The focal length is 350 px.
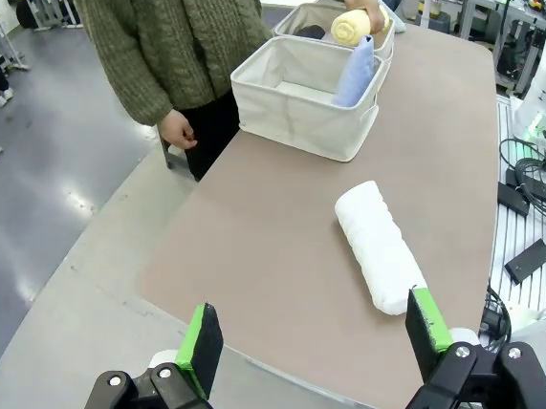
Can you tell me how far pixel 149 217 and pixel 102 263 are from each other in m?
0.348

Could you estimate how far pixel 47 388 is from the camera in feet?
4.015

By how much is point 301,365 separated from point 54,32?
5202mm

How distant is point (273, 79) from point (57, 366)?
1.554 m

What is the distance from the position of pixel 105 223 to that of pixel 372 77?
1598mm

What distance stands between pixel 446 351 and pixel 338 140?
0.610 meters

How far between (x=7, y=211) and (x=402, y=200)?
2424 millimetres

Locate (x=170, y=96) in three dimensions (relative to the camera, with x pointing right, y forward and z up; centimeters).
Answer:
(-25.3, 80.4, 26.6)

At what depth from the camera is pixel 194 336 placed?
11.2cm

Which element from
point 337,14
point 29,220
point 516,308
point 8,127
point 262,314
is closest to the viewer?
point 262,314

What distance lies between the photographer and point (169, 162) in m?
1.890

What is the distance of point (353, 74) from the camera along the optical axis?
66.2 centimetres

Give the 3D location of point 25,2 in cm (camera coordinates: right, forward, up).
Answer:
(-364.2, 350.2, 297.6)

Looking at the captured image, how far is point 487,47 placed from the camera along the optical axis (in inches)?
87.07

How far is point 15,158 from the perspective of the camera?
7.241ft

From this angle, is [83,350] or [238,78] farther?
[83,350]

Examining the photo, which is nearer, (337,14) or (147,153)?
(337,14)

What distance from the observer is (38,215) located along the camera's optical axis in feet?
6.052

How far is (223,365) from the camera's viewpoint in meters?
1.273

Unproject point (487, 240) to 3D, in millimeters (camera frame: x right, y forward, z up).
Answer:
(411, 576, -68)

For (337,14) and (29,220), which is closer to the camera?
(337,14)

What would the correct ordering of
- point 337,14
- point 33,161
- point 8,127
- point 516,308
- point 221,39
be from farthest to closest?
point 8,127 > point 33,161 > point 337,14 > point 221,39 > point 516,308

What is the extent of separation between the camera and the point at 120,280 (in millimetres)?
1544
